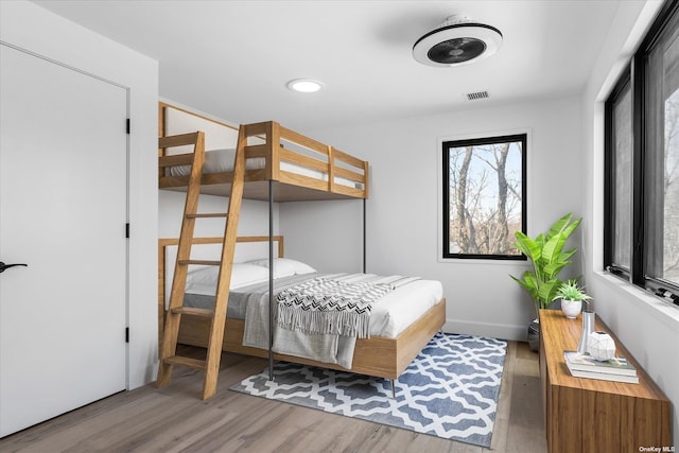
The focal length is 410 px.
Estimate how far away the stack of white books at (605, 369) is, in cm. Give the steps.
Endpoints: (565, 363), (636, 371)
Physical size ≈ 29.5 cm
Size in pixels = √((636 - 565)² + (371 - 363)²) = 71 px
Distance = focal length × physical size / size in pixels = 410 × 29.5 / 71 = 170.4 cm
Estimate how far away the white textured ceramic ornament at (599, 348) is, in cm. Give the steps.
Endpoints: (601, 331), (601, 361)
Physical size ≈ 12.6 cm
Size in pixels = 361 - 331 = 30 px
Distance = focal length × physical size / size in pixels = 410 × 12.6 / 30 = 172.2 cm
